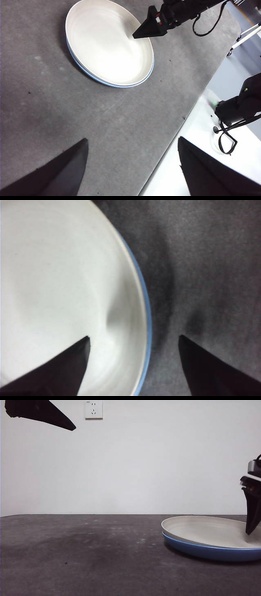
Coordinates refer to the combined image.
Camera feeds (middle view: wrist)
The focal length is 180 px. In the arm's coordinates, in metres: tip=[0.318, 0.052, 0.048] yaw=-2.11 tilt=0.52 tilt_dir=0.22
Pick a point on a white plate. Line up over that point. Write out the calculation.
White plate: pixel (61, 281)
Going straight down, the gripper lands at: (138, 339)
Offset right in the picture: about -0.077 m
Offset up in the picture: about 0.043 m
Picture right, in the arm's axes = (cos(yaw), sin(yaw)) = (cos(-2.11), sin(-2.11)) = (-0.513, -0.858)
Picture up, in the arm's axes = (-sin(yaw), cos(yaw)) = (0.858, -0.513)
Move = offset right * picture right + offset up * picture up = -0.077 * (-0.513, -0.858) + 0.043 * (0.858, -0.513) = (0.076, 0.044) m
New position = tip + move = (0.318, 0.052) + (0.076, 0.044) = (0.394, 0.096) m
Length of the move = sqrt(0.076^2 + 0.044^2) = 0.088 m
Already lined up (within 0.02 m)? 0.088 >= 0.02, so no
